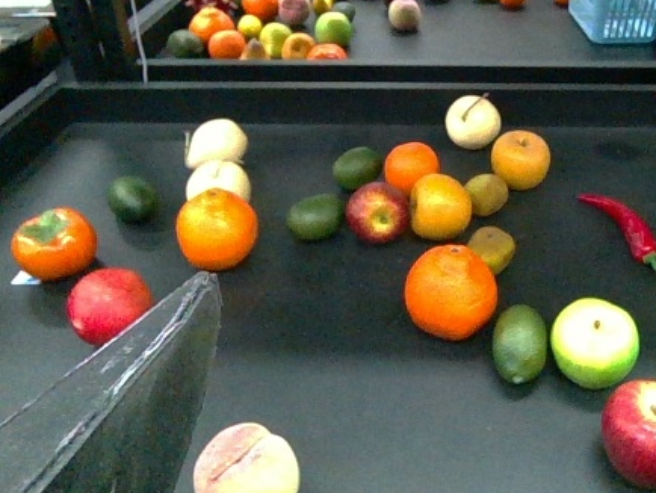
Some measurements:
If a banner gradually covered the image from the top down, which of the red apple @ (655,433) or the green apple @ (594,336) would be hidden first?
The green apple.
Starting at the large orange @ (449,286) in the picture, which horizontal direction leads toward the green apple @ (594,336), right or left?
Right.
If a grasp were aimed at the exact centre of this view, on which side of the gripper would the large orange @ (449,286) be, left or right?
Right.
